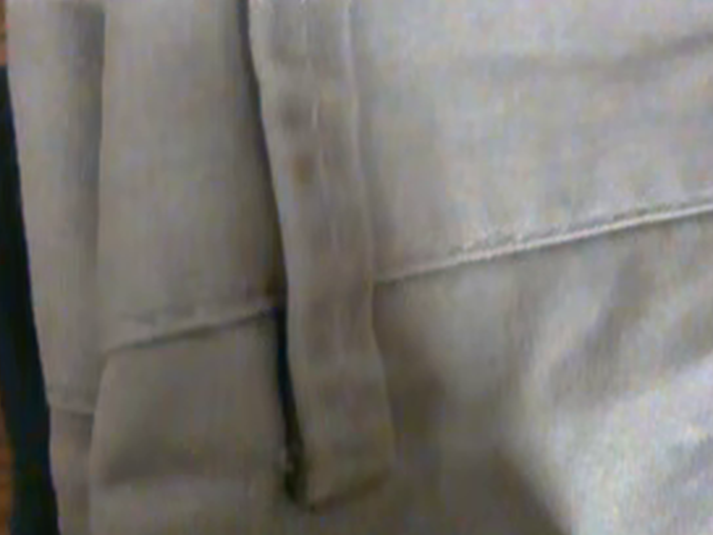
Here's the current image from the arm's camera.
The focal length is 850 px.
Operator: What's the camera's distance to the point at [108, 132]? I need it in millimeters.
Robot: Around 84 millimeters.
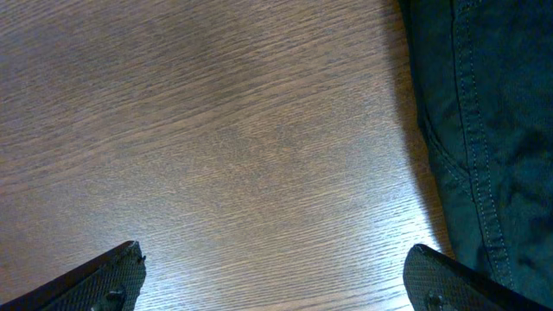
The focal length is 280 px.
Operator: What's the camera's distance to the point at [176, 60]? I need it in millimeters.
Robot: Around 187 millimeters.
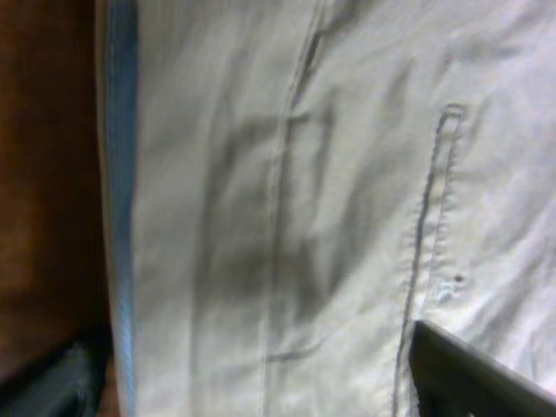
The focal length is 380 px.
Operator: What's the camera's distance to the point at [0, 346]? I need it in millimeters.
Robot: Around 84 millimeters.
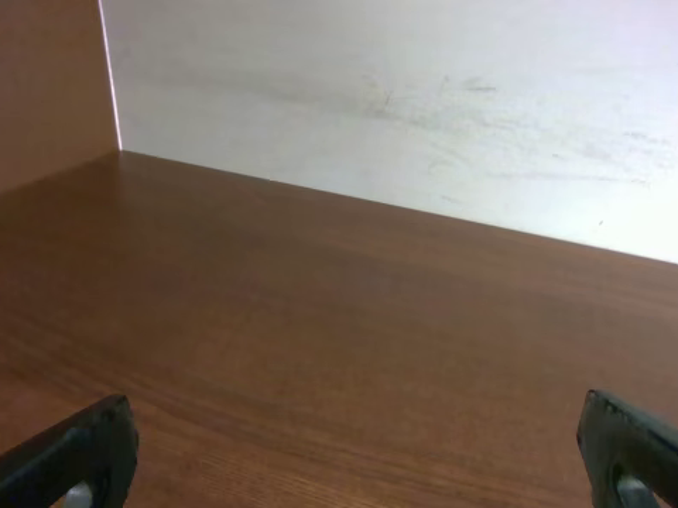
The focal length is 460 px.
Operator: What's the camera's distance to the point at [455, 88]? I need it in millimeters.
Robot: Around 550 millimeters.
